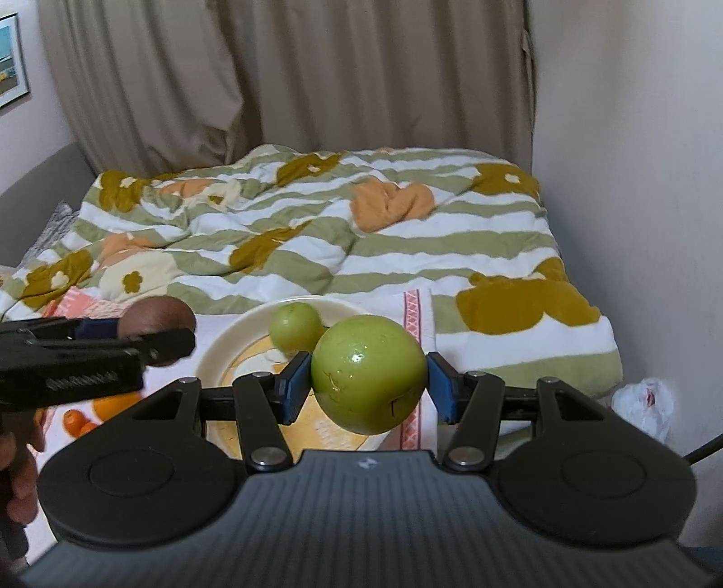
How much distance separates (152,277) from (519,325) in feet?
2.77

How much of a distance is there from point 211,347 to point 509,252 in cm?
60.5

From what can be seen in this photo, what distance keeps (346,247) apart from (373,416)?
0.67 metres

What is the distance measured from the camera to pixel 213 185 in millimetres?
1079

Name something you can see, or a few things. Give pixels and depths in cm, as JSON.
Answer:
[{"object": "large green apple", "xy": [368, 372], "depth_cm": 11.7}, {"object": "plate", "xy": [217, 348], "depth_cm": 31.4}, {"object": "curtain", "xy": [294, 76], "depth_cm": 114.8}, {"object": "small green fruit", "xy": [296, 327], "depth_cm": 30.2}]

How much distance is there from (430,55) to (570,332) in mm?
1105

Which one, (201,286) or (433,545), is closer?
(433,545)

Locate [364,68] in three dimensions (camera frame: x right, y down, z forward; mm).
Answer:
(-7, -794, 1106)

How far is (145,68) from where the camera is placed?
3.228ft

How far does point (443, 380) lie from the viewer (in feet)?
0.36

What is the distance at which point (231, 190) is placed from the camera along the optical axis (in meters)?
1.06

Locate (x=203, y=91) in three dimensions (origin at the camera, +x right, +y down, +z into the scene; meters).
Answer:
(-0.641, -0.733, 1.067)

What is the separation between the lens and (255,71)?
3.598ft

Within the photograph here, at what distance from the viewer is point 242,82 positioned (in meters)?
1.12

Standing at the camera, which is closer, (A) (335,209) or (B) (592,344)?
(B) (592,344)

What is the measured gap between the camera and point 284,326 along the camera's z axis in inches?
11.98

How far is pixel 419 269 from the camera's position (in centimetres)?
69.0

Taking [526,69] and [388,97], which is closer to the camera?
[526,69]
